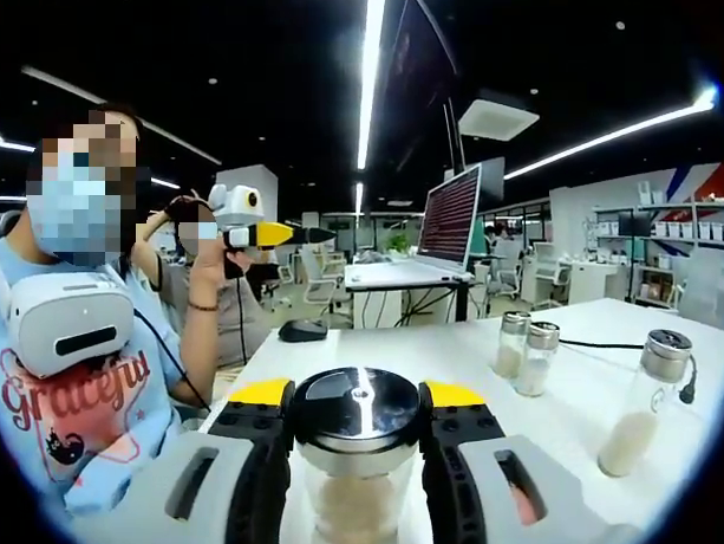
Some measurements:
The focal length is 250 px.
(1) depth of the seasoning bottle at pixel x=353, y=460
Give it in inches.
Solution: 2.7in
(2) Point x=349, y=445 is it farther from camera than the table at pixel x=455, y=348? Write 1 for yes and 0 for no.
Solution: 0
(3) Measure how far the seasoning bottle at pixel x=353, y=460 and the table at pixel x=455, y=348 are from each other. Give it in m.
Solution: 0.392m
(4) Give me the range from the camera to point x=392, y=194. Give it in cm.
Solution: 521.6cm
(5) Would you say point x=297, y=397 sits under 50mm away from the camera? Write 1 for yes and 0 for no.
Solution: 0
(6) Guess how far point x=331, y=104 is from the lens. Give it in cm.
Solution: 253.9cm
